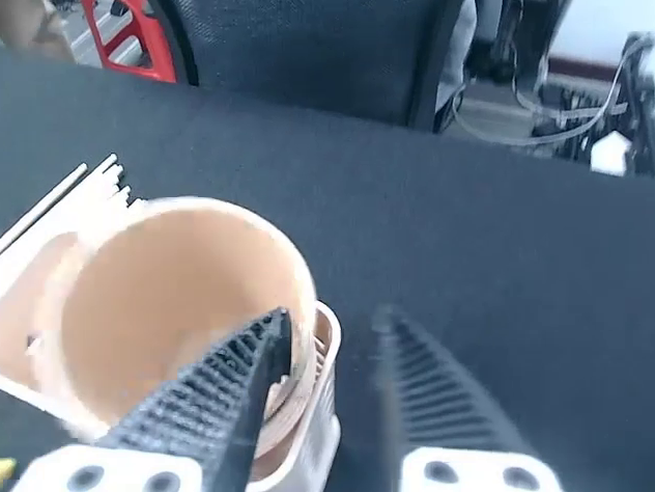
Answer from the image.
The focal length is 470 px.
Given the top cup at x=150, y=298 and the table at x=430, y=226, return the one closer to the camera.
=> the top cup
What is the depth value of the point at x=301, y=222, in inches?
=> approx. 16.2 in
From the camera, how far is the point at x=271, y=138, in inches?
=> approx. 18.4 in
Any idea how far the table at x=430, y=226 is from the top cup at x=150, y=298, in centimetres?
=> approx. 27.7 cm
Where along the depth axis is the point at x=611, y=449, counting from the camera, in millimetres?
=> approx. 307 mm
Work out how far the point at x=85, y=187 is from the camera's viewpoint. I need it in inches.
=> approx. 17.5 in
